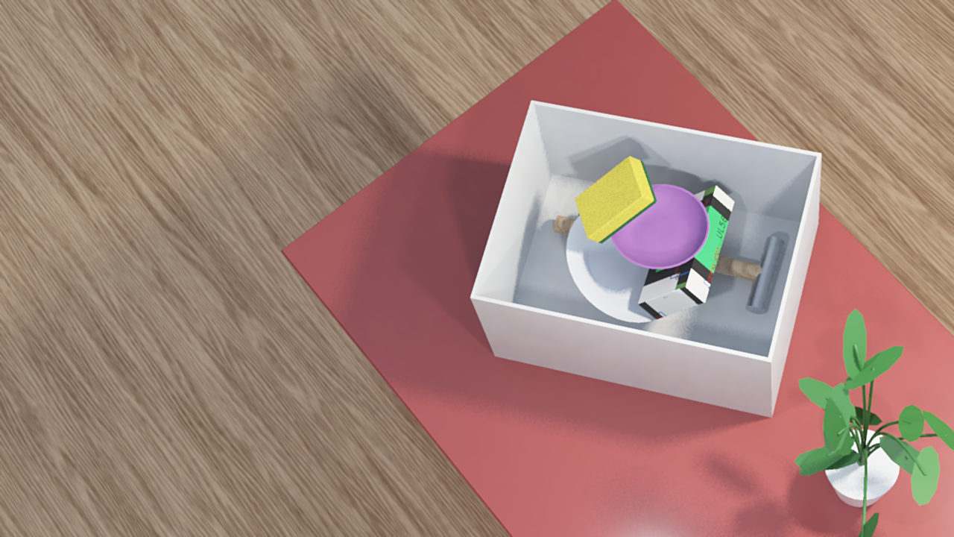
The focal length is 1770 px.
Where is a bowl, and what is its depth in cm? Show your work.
Location: (665, 230)
Opposite edges: (639, 265), (693, 195)
Apparent size = sqrt((693 - 639)**2 + (265 - 195)**2) = 88 px
Real size ~ 12.6 cm
Distance from the camera = focal length * real size / apparent size = 1770 * 12.6 / 88 = 253.4 cm
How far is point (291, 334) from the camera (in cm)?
340.3
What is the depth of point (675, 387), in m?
2.422
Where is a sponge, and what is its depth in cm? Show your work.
Location: (616, 200)
Opposite edges: (583, 223), (647, 175)
Apparent size = sqrt((647 - 583)**2 + (223 - 175)**2) = 80 px
Real size ~ 11.2 cm
Distance from the camera = focal length * real size / apparent size = 1770 * 11.2 / 80 = 247.8 cm
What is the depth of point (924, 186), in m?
3.319
